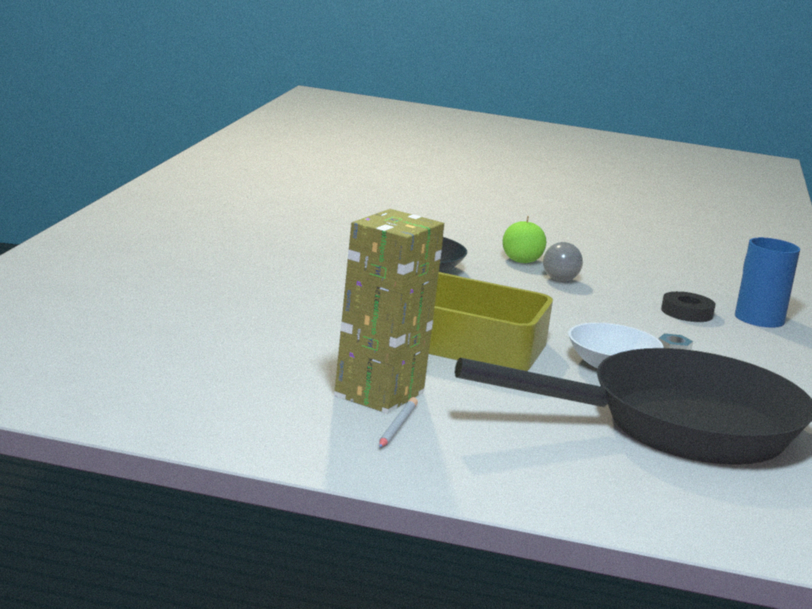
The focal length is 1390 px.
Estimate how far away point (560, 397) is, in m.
1.486
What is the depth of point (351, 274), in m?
1.464
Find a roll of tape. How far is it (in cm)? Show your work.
Pixel: (688, 306)
Endpoints: (662, 302), (714, 311)
Size in pixels = √((714 − 662)² + (311 − 302)²) = 53 px
Real size ≈ 7.0 cm
Depth = focal length × real size / size in pixels = 1390 × 7.0 / 53 = 183.6 cm
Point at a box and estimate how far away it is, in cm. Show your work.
Pixel: (388, 308)
Endpoints: (375, 409), (399, 211)
Size in pixels = √((399 − 375)² + (409 − 211)²) = 199 px
Real size ≈ 21.4 cm
Depth = focal length × real size / size in pixels = 1390 × 21.4 / 199 = 149.5 cm
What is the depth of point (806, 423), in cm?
146.7
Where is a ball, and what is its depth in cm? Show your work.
Pixel: (563, 262)
Endpoints: (543, 261), (582, 261)
Size in pixels = 582 − 543 = 39 px
Real size ≈ 5.5 cm
Depth = focal length × real size / size in pixels = 1390 × 5.5 / 39 = 196.0 cm
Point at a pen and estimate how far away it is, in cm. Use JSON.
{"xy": [398, 422], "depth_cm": 144.5}
